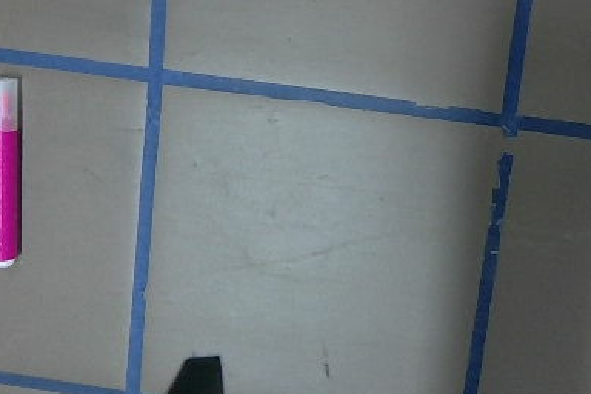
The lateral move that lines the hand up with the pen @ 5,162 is 10.8 in to the left.
